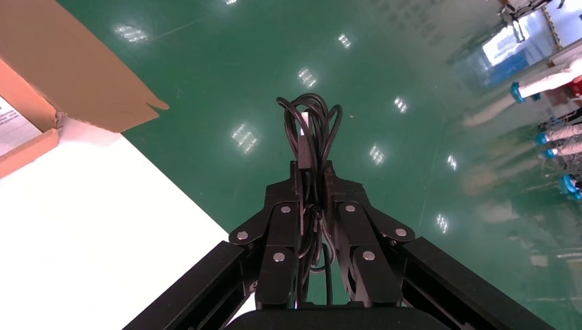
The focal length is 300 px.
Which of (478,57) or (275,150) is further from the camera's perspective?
(478,57)

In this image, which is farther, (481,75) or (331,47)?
(481,75)

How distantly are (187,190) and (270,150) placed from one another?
0.183 m

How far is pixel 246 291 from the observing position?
0.100 metres

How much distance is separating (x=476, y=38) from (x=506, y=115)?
372 millimetres

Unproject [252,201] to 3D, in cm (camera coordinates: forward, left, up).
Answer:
(50.8, 6.9, -5.6)

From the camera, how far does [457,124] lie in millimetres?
950

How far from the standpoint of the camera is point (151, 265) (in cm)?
38.7

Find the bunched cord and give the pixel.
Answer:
(309, 124)

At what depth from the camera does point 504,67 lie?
1.293 m

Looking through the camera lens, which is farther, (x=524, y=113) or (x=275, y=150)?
(x=524, y=113)

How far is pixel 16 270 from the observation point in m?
0.312

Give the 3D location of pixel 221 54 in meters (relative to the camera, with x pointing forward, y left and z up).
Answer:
(0.591, 0.142, 0.225)

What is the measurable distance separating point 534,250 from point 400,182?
55.6cm

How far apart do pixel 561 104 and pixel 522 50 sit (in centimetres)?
31.0

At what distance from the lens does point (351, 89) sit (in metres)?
0.769

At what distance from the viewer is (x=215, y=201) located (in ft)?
1.546

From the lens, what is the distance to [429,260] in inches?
3.45
